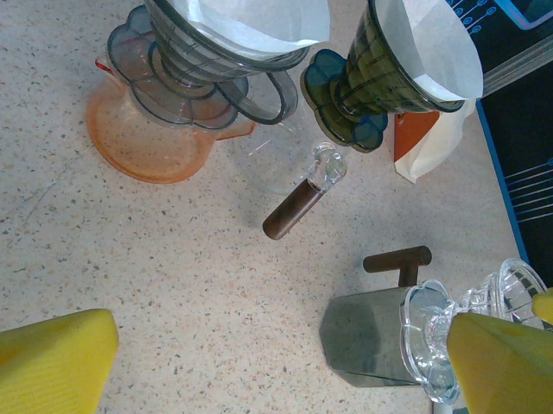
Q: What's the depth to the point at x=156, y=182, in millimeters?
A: 286 millimeters
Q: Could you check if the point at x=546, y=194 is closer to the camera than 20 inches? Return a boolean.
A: False
